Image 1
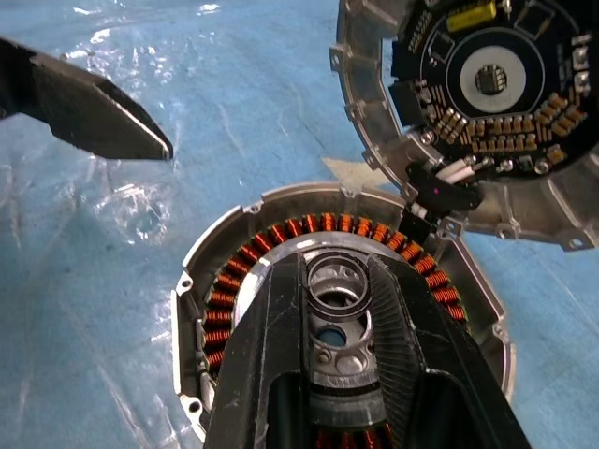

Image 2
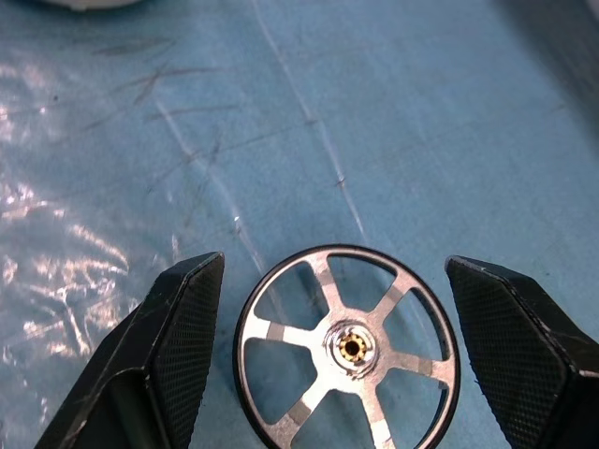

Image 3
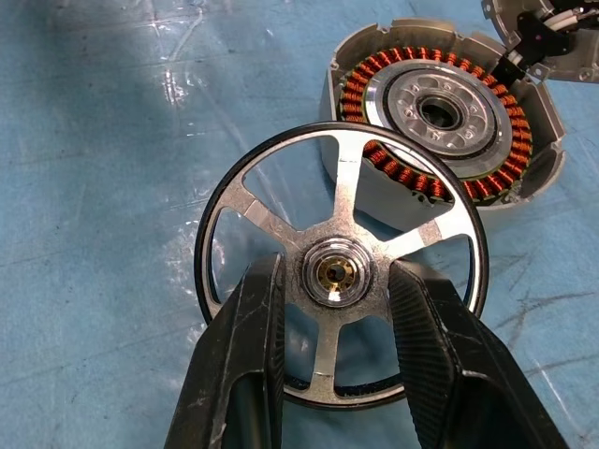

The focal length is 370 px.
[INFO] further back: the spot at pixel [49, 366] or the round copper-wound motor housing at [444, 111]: The round copper-wound motor housing at [444, 111]
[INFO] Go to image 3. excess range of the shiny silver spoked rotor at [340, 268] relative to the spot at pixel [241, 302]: 2.5 cm
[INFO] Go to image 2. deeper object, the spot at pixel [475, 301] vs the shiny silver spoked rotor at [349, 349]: The shiny silver spoked rotor at [349, 349]
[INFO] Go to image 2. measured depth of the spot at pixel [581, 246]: 25.3 cm
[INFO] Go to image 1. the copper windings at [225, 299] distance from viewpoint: 11.3 cm
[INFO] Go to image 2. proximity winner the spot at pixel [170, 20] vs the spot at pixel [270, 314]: The spot at pixel [270, 314]
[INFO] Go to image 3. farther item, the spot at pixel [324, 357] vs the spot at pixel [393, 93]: The spot at pixel [393, 93]
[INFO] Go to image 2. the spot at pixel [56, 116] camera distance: 14.9 cm
